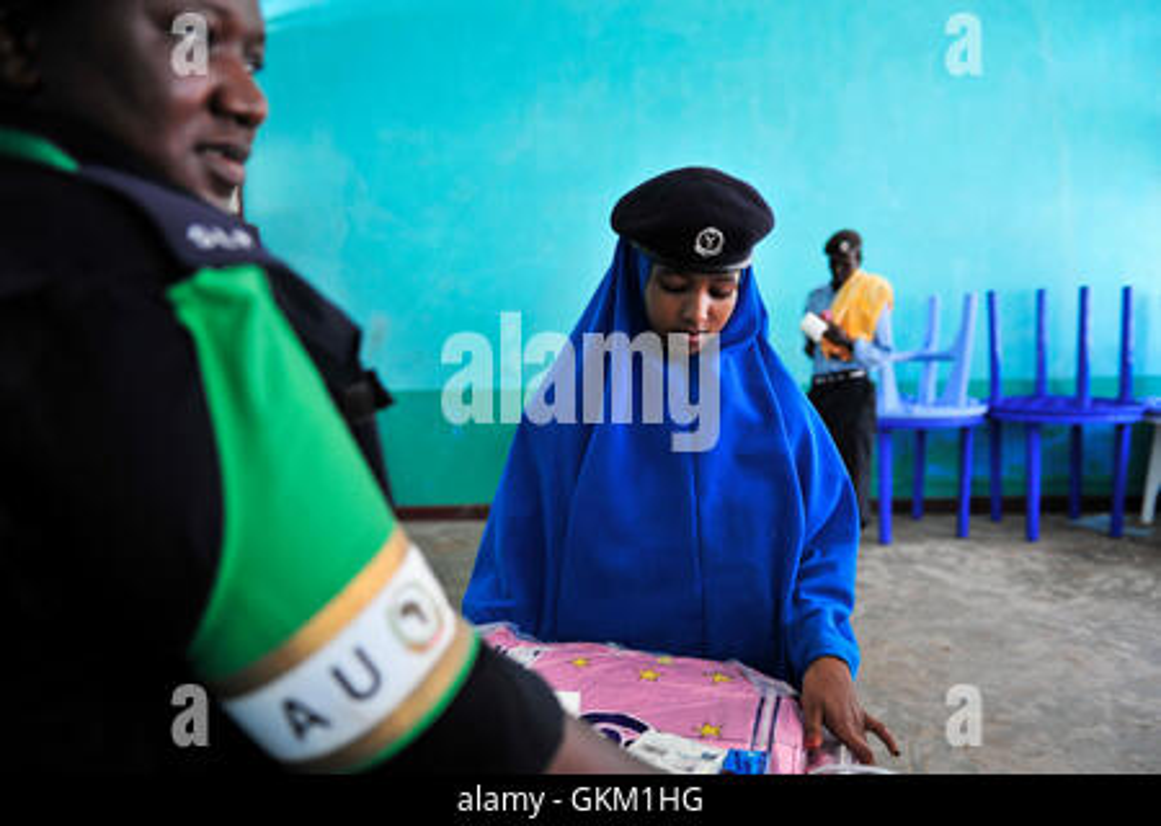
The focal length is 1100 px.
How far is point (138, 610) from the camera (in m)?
0.753
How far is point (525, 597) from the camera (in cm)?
174.0
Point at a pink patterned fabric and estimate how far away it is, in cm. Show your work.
Pixel: (669, 698)
Opposite edges: (483, 638), (832, 755)
Apparent span = √((832 - 483)² + (755 - 638)²) = 368 px
Physical span ≈ 48.4 cm
Depth = focal length · physical span / apparent span = 1100 · 48.4 / 368 = 144.7 cm
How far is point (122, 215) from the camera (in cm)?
78.8
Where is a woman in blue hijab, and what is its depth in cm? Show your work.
Pixel: (682, 468)
Opposite edges: (635, 189), (811, 742)
Apparent span = √((811 - 635)² + (742 - 189)²) = 580 px
Physical span ≈ 89.6 cm
Depth = focal length · physical span / apparent span = 1100 · 89.6 / 580 = 169.9 cm
